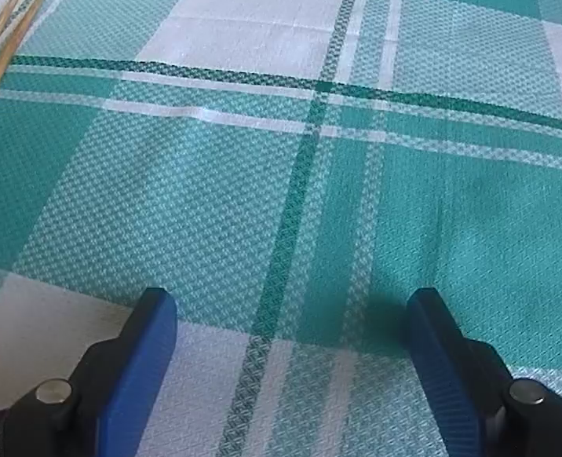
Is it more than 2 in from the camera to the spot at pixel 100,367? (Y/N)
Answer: Y.
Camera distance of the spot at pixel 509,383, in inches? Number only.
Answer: 3.1
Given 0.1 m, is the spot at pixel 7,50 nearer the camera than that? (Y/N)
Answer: N.
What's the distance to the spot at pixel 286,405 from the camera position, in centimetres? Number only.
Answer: 11.3
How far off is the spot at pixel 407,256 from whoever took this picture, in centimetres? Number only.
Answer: 13.4
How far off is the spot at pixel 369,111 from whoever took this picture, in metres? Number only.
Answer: 0.165
